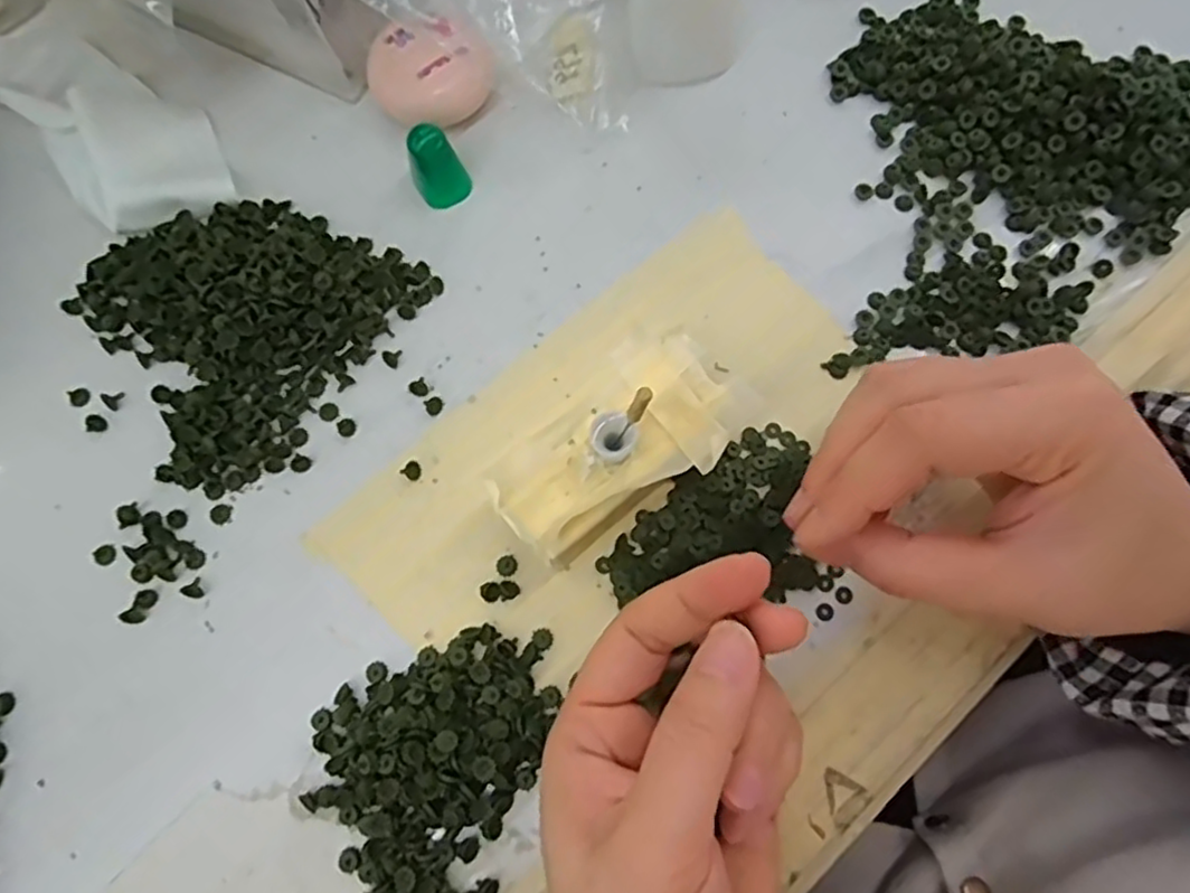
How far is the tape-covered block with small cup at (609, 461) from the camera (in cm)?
25.2
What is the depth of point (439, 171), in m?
0.28
